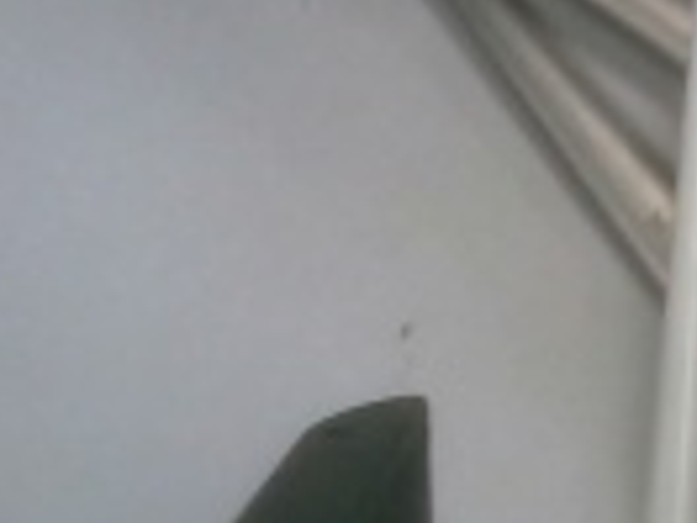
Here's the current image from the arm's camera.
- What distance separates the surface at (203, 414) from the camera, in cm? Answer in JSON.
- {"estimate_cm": 17.4}
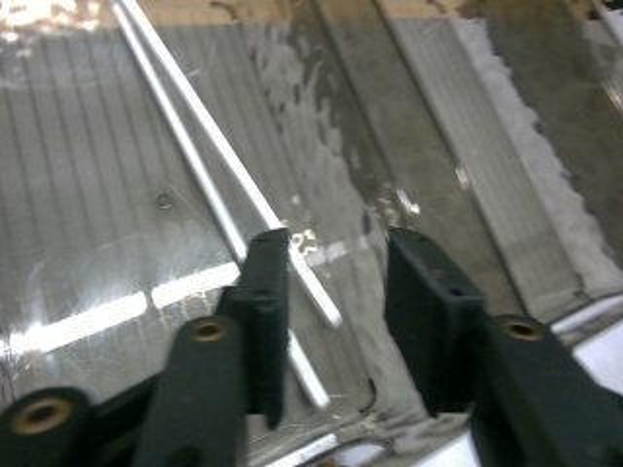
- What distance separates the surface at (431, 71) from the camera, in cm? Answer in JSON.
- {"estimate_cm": 31.8}
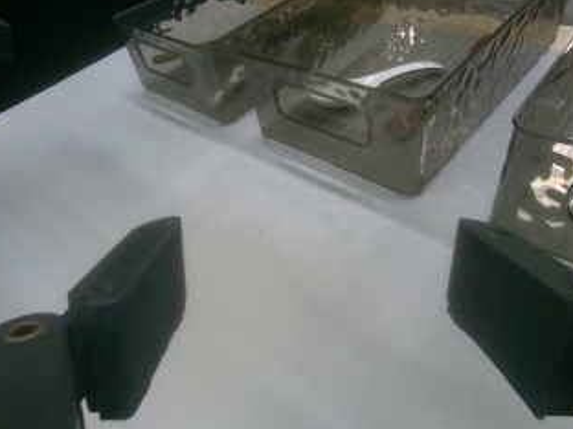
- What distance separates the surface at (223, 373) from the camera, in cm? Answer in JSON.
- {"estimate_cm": 21.0}
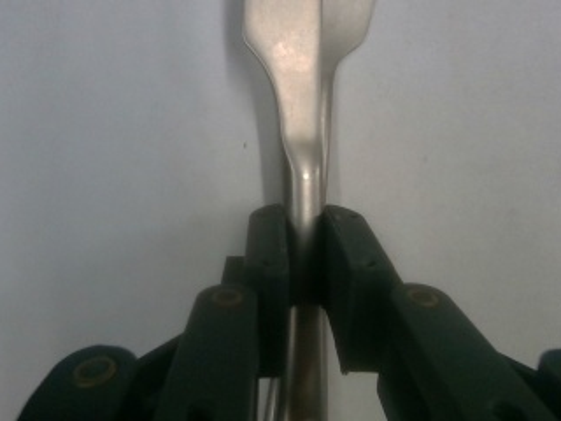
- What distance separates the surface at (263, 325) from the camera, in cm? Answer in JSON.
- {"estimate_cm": 7.1}
